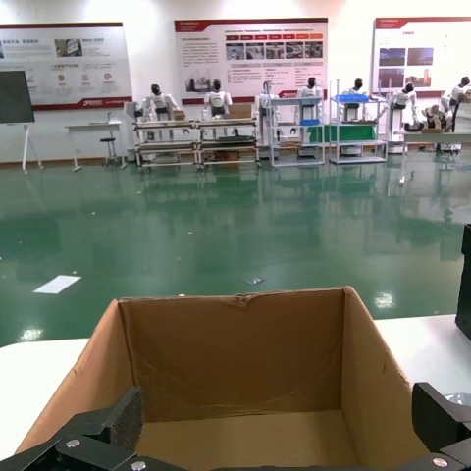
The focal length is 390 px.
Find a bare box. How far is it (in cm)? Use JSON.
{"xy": [238, 364], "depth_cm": 41.4}
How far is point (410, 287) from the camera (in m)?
2.39
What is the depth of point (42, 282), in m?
2.68
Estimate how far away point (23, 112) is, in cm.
585.3
